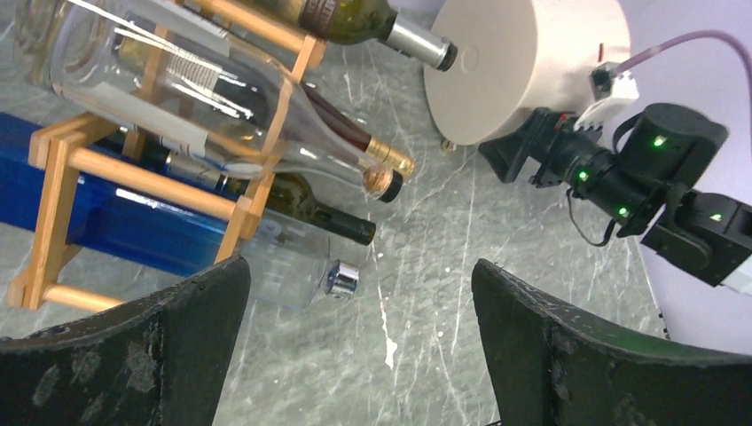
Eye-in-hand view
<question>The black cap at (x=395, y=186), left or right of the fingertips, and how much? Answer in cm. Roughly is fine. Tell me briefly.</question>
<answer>Something like 2 cm right.</answer>
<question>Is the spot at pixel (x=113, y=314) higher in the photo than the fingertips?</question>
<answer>No.</answer>
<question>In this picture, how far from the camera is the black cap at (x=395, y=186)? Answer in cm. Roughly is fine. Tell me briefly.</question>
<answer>Roughly 32 cm from the viewpoint.</answer>
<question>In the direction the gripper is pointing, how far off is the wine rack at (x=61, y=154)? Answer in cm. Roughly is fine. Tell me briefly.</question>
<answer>The wine rack: 8 cm.</answer>
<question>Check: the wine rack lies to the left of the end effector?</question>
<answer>yes</answer>
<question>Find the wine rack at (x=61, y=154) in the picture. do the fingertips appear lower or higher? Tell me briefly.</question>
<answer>The fingertips are lower in the picture.</answer>
